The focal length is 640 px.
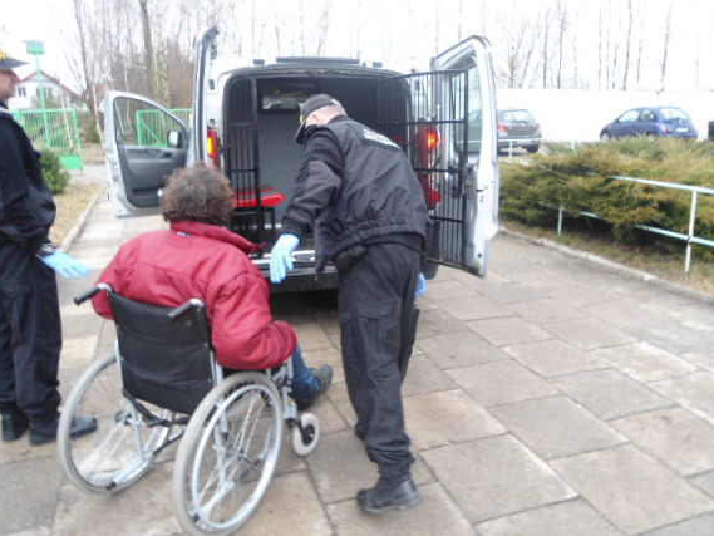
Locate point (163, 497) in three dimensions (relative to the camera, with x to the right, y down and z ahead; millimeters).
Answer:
(-844, 1004, 2801)

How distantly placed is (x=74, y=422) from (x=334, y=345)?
1.86 m

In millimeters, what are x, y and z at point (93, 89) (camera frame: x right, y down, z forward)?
(-11379, -7700, 27781)

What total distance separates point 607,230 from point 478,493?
17.4ft

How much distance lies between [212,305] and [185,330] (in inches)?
5.4

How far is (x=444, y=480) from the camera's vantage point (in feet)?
9.53

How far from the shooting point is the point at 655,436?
128 inches

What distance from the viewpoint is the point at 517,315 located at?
520 cm

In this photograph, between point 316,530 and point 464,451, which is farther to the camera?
point 464,451

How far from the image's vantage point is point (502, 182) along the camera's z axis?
8.59 meters

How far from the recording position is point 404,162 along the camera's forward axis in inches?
111

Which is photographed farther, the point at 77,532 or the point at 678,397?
the point at 678,397

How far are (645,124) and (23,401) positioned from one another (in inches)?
776

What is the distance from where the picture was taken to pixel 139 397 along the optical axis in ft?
8.62

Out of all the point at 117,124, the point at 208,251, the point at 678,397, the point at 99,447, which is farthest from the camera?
the point at 117,124

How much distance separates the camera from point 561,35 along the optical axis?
35.4 metres

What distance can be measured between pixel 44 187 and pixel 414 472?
2278mm

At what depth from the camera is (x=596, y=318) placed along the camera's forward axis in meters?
5.07

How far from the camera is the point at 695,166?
21.2ft

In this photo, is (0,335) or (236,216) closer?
(0,335)

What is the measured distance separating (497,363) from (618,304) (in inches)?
70.0

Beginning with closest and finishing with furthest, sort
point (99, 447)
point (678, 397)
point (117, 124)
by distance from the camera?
point (99, 447) < point (678, 397) < point (117, 124)

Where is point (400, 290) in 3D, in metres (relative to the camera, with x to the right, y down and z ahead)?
(0.19, 0.10, 2.74)
